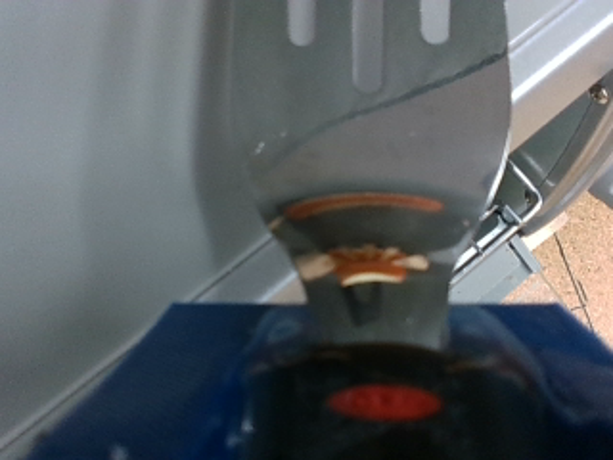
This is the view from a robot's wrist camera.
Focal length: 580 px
Say the depth of the spot at (123, 326).
A. 0.061 m
B. 0.113 m
=> B
Say the depth of the spot at (60, 175).
A. 0.117 m
B. 0.067 m
C. 0.038 m
=> A
Say the depth of the spot at (196, 154).
A. 0.119 m
B. 0.196 m
C. 0.072 m
D. 0.044 m
=> A
Say the depth of the spot at (579, 77).
A. 0.260 m
B. 0.090 m
C. 0.053 m
D. 0.153 m
=> D
Say the depth of the spot at (514, 169).
A. 0.132 m
B. 0.252 m
C. 0.482 m
D. 0.919 m
=> B
Say the depth of the spot at (573, 188).
A. 0.138 m
B. 0.250 m
C. 0.076 m
D. 0.453 m
=> B
Camera distance of the spot at (182, 131)?
A. 0.055 m
B. 0.119 m
C. 0.011 m
D. 0.025 m
=> B
